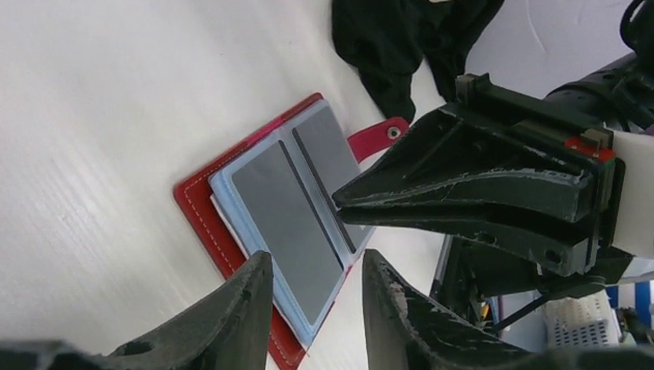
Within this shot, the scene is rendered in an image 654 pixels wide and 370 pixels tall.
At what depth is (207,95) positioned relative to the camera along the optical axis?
220 mm

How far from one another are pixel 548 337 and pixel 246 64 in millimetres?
740

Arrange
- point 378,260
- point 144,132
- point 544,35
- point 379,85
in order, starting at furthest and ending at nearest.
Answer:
point 544,35 → point 379,85 → point 144,132 → point 378,260

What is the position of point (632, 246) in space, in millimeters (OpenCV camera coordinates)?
(137, 28, 200)

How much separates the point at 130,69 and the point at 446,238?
1.190ft

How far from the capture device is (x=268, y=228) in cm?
21.4

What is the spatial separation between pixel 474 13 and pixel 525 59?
0.407ft

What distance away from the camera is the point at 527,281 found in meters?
0.43

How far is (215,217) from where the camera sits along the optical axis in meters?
0.19

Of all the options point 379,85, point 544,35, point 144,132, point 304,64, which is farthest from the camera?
point 544,35

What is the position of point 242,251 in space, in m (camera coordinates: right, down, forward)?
(-0.038, 0.030, 0.198)

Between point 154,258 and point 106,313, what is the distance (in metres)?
0.03

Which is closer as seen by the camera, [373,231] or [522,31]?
[373,231]

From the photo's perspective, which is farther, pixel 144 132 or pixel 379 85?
pixel 379 85

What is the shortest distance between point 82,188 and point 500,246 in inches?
7.56

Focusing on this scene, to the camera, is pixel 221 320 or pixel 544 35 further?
pixel 544 35

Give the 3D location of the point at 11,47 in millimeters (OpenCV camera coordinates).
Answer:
(-103, -45, 146)

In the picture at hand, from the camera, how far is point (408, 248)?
1.251 ft

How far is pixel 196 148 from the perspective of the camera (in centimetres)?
20.3

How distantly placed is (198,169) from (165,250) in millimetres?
43

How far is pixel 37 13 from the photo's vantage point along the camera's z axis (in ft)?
0.52

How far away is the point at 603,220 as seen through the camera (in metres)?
0.20

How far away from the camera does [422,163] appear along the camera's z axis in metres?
0.24
